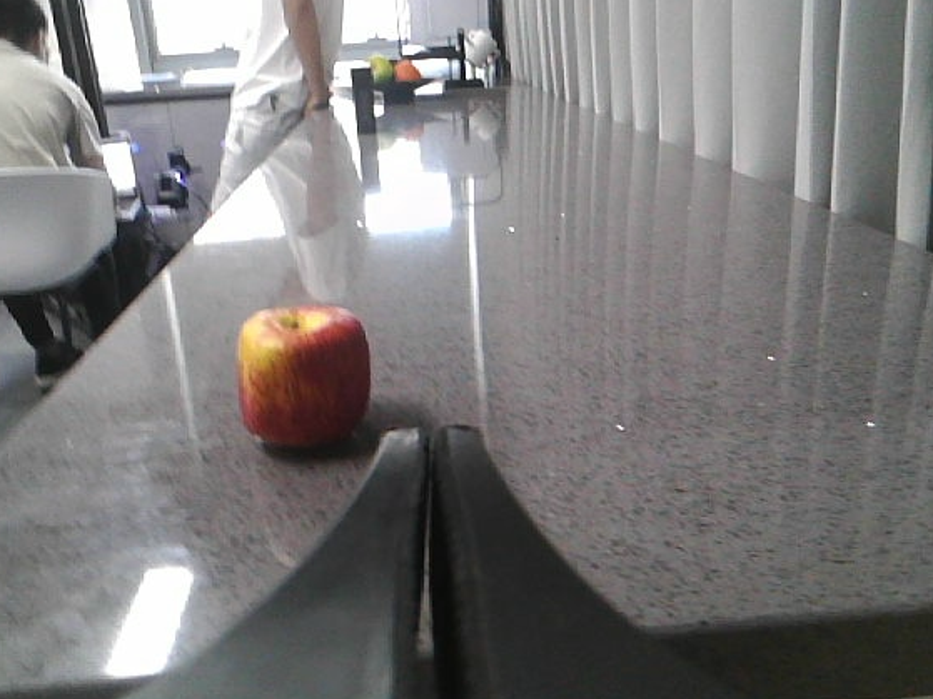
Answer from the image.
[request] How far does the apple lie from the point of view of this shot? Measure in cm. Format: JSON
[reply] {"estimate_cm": 40.2}
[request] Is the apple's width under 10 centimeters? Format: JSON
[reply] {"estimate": true}
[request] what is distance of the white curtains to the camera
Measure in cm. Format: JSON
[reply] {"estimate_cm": 83.1}
